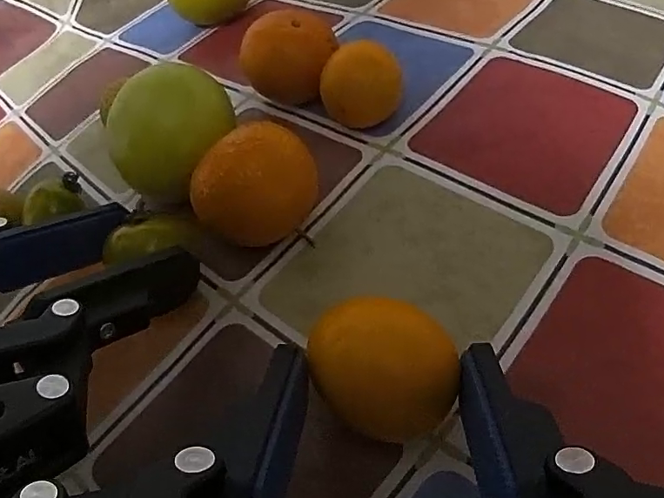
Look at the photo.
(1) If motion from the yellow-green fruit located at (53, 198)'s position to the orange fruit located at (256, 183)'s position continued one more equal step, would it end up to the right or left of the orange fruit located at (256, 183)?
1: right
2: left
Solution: 1
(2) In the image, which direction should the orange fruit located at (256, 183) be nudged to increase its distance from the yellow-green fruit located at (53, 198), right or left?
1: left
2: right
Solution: 2
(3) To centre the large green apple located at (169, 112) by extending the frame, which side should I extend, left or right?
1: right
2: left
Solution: 2
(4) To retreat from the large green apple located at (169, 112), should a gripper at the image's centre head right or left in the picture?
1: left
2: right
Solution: 2
